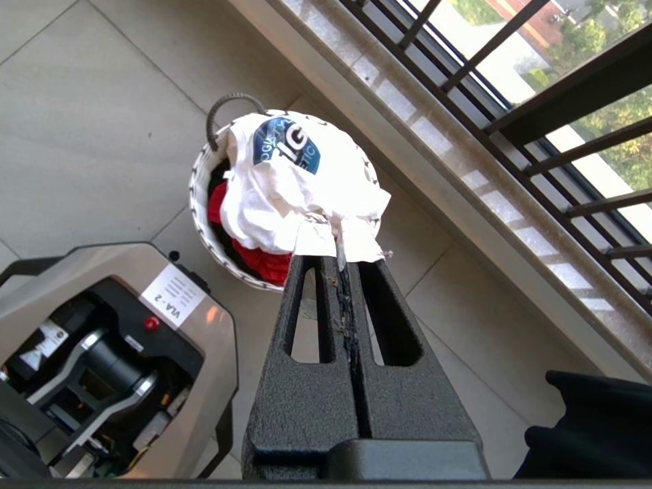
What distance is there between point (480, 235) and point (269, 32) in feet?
2.564

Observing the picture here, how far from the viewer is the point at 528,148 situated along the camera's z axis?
39.67 inches

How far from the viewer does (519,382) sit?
1352 millimetres

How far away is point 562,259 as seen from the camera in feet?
3.519

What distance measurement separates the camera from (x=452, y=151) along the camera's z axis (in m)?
1.052

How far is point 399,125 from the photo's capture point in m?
1.055

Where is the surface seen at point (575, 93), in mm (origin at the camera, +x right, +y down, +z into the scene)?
(432, -263, 791)

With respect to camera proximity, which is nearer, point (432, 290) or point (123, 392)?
point (123, 392)

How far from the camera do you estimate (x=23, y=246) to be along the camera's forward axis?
1.133m

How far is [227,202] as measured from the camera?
0.854 metres

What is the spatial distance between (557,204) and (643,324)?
0.368 metres

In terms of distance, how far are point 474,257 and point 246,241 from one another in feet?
2.590

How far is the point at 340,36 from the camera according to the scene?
1039 mm

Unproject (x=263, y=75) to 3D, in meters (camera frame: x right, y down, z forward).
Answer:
(-0.186, -0.497, 1.288)

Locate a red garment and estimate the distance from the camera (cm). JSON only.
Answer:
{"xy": [260, 261], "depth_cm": 86.5}

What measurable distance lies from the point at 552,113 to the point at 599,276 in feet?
1.437

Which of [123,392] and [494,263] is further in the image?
[494,263]
